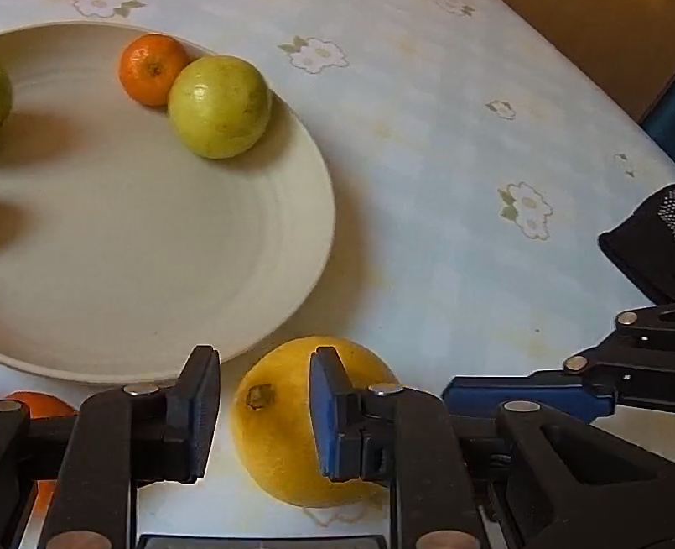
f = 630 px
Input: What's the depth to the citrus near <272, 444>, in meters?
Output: 0.163 meters.
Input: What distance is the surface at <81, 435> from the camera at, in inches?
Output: 3.3 inches.
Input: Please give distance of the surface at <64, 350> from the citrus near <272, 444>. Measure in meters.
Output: 0.089 meters.
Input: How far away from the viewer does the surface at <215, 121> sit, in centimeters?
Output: 26.1 centimeters.
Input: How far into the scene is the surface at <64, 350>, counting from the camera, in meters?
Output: 0.203 meters.
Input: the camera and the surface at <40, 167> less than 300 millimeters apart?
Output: Yes.
